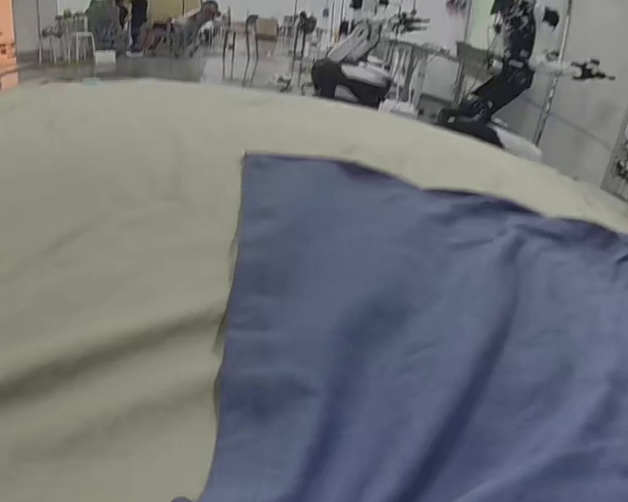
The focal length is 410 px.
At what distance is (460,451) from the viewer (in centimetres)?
18.0

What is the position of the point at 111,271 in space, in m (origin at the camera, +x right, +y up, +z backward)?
(-0.122, -0.010, -0.231)

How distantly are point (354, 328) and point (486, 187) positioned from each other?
1.579 ft

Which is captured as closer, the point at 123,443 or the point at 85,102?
the point at 123,443

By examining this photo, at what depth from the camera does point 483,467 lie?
0.176m

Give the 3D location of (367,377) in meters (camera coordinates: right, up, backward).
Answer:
(0.029, -0.062, -0.206)

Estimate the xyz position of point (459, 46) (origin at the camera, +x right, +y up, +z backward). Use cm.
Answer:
(144.5, 189.5, -355.0)

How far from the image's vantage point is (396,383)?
0.206 metres

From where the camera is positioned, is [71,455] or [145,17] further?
[145,17]

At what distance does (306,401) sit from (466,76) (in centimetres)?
474.5

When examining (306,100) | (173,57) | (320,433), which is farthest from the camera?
(173,57)

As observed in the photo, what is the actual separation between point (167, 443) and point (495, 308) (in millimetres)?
244

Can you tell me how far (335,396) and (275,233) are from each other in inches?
5.87

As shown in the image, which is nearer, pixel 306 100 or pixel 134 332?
pixel 134 332

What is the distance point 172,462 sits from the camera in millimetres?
143

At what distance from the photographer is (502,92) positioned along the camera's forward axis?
251.3cm

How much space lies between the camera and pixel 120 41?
5599mm

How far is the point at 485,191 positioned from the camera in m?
0.599

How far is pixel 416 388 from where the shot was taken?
20.4 cm

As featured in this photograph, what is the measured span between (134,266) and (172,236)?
0.152 ft

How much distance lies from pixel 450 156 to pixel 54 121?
0.676 metres

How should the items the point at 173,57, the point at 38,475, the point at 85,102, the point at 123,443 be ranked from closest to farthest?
the point at 38,475 → the point at 123,443 → the point at 85,102 → the point at 173,57

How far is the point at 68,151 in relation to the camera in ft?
1.369
